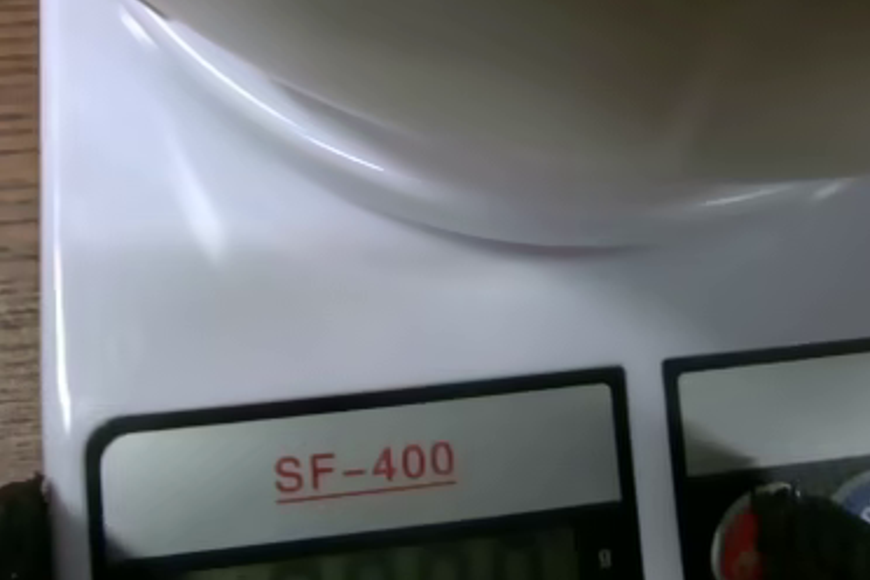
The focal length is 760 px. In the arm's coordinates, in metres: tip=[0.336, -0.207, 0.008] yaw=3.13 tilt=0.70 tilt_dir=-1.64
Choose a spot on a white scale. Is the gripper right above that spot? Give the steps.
White scale: pixel (387, 417)
Spot straight below the gripper: (419, 532)
Offset right in the picture ≈ -0.004 m
Offset up in the picture ≈ 0.014 m
Picture right, in the arm's axes = (cos(yaw), sin(yaw)) = (cos(3.13), sin(3.13)) = (-1.000, 0.012)
Picture up, in the arm's axes = (-sin(yaw), cos(yaw)) = (-0.012, -1.000)
Move = offset right · picture right + offset up · picture up = -0.004 · (-1.000, 0.012) + 0.014 · (-0.012, -1.000) = (0.004, -0.014) m
Goal = tip + move = (0.336, -0.207) + (0.004, -0.014) = (0.340, -0.221) m
Length of the move = √(0.004² + (-0.014)²) = 0.015 m
Lined up (within 0.02 m)? 0.015 < 0.02, so yes
